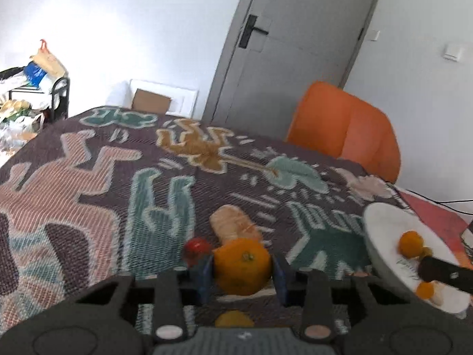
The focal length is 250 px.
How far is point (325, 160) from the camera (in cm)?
51.6
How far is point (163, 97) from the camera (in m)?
1.475
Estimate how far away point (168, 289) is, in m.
0.083
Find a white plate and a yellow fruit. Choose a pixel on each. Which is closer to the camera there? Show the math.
White plate: at (386, 222), depth ≈ 33.2 cm
Yellow fruit: at (242, 264), depth ≈ 12.9 cm
Depths: 12.9 < 33.2
Answer: yellow fruit
